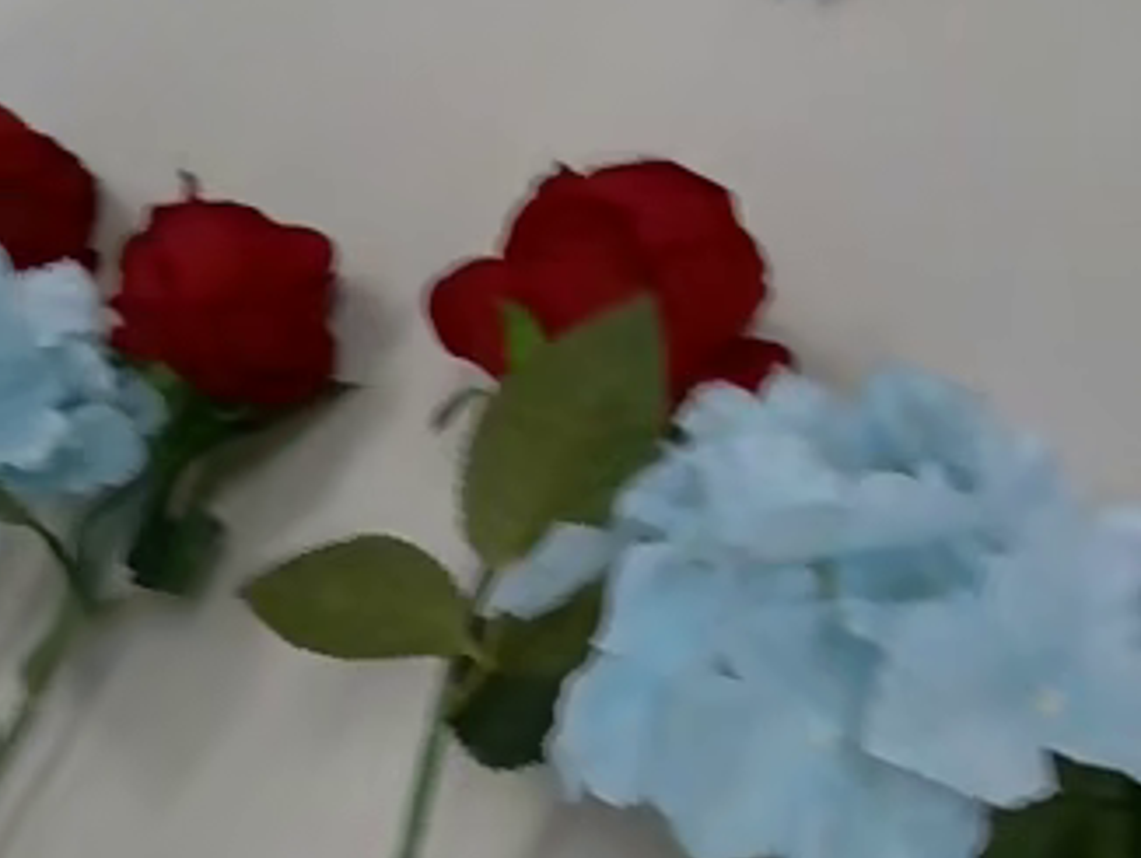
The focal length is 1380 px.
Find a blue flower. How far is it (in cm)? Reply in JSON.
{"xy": [827, 642], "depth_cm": 25.6}
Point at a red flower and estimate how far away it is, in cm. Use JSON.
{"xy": [565, 253], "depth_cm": 34.4}
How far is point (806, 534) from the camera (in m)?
0.257
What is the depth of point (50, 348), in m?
0.428
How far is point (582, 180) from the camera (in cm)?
35.0
